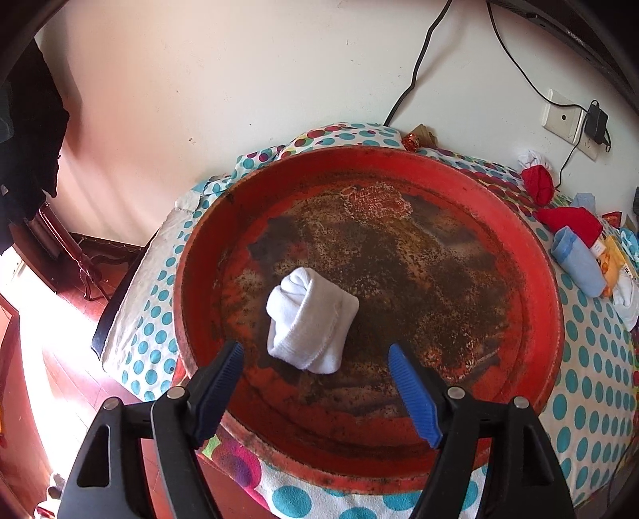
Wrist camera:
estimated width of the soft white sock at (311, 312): 49 mm
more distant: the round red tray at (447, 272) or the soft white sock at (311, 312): the round red tray
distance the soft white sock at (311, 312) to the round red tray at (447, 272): 136 mm
